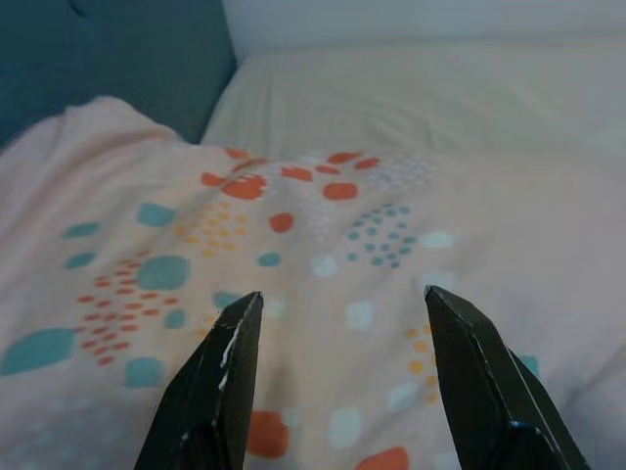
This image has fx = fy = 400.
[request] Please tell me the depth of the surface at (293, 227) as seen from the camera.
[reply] It's 28.5 cm away.
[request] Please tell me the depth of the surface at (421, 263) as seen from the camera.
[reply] It's 26.0 cm away.
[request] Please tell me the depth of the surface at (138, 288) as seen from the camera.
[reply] It's 23.1 cm away.
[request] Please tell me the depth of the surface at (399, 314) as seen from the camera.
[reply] It's 24.0 cm away.
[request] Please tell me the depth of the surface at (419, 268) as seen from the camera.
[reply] It's 25.8 cm away.
